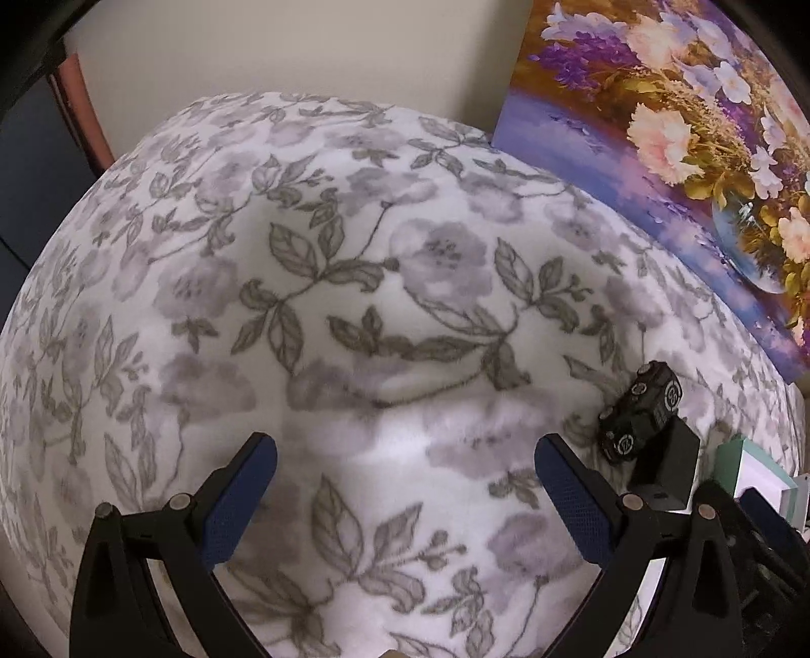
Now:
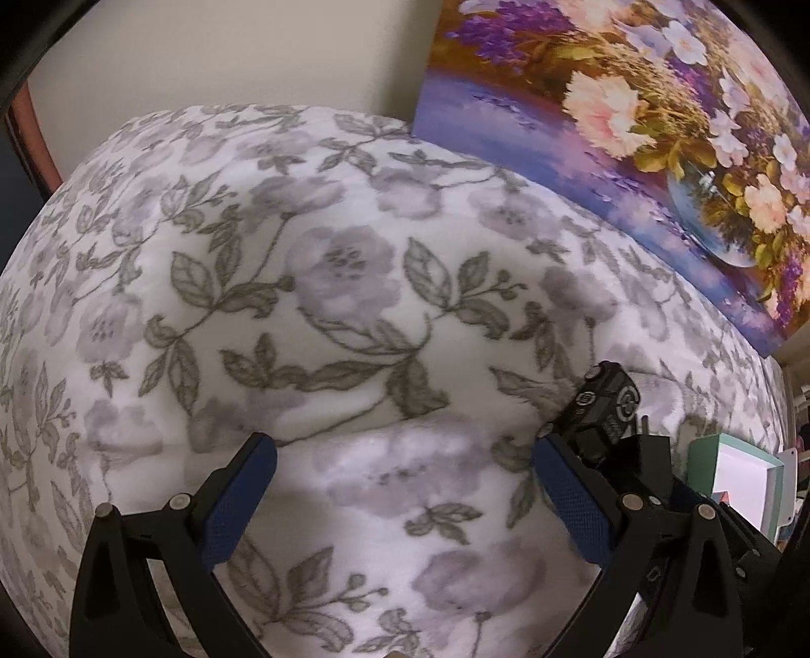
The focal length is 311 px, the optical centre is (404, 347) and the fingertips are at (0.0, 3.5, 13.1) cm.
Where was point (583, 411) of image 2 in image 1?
[636, 399]
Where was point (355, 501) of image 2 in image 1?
[448, 461]
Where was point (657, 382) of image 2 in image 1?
[693, 387]
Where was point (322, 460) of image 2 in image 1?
[422, 423]
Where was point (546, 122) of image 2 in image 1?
[611, 147]
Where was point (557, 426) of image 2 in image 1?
[616, 410]
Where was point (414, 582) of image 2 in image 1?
[489, 542]
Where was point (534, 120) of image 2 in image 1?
[601, 144]
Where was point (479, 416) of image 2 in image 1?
[556, 394]
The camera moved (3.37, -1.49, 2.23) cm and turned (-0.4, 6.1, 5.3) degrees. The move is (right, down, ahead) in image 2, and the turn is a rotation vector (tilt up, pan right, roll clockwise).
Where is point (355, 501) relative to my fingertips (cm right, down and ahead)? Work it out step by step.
Same point in image 1: (448, 461)
Lens distortion: too large to triangulate
Estimated depth ~ 12.7 cm
Right of the camera ~ -2.2 cm
Down from the camera ~ 6.9 cm
From the fingertips = (right, down, depth) - fingertips = (-2.2, 6.9, 12.7) - (0.0, 3.5, 13.1) = (-2.2, 3.4, -0.4) cm
Would the fingertips close on that exact spot? no
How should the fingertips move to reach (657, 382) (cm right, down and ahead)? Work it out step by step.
Same point in image 1: (693, 387)
Lens distortion: too large to triangulate
Estimated depth ~ 16.2 cm
Right of the camera ~ 17.6 cm
Down from the camera ~ 2.5 cm
From the fingertips = (right, down, depth) - fingertips = (17.6, 2.5, 16.2) - (0.0, 3.5, 13.1) = (17.6, -1.0, 3.1) cm
Would the fingertips close on that exact spot? no
